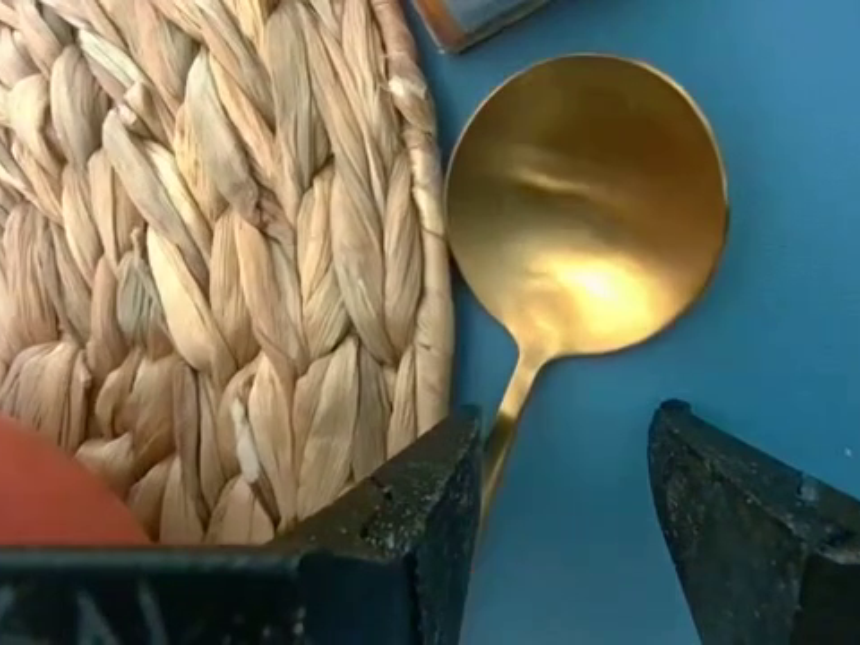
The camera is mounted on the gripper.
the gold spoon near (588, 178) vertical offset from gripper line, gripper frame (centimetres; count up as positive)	4.4
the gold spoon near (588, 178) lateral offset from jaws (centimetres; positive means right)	0.4
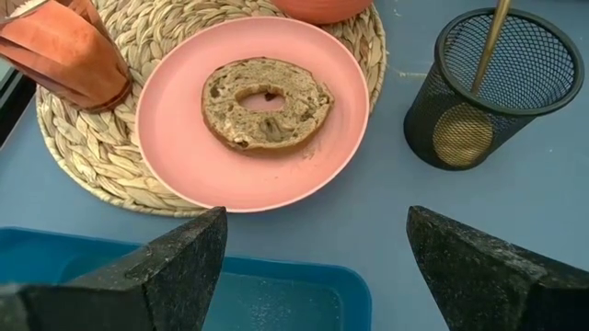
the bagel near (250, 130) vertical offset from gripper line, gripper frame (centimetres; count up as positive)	0.2
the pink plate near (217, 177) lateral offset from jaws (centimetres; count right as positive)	-7.7
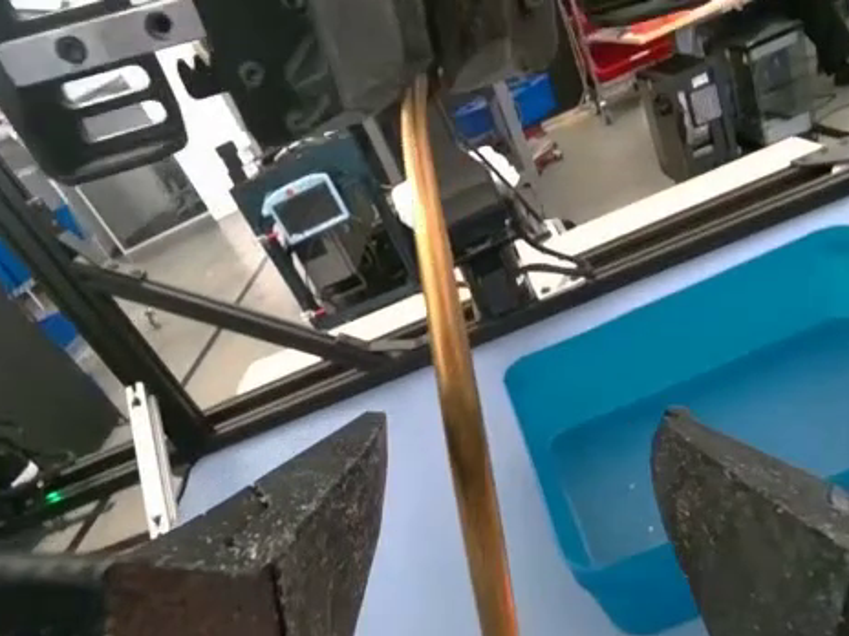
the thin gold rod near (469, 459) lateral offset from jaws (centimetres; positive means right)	-0.9
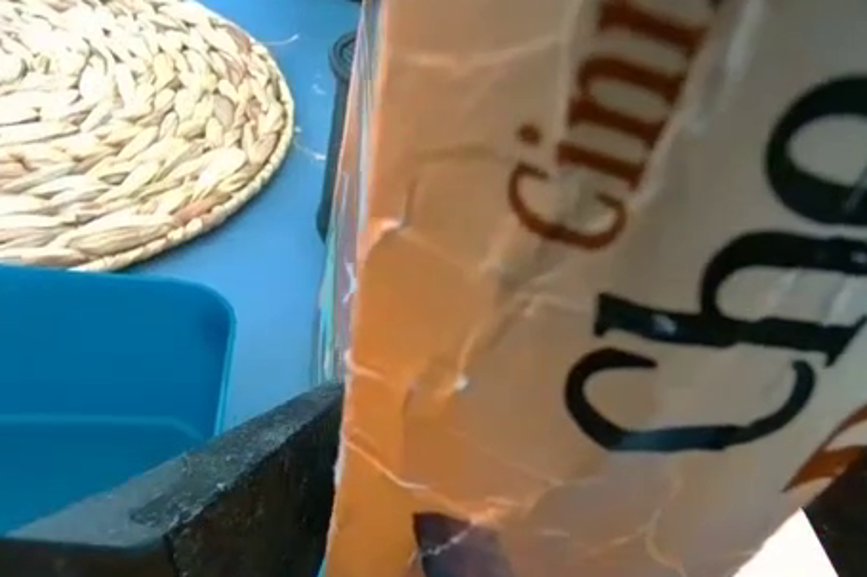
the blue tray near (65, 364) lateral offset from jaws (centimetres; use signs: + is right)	-15.4
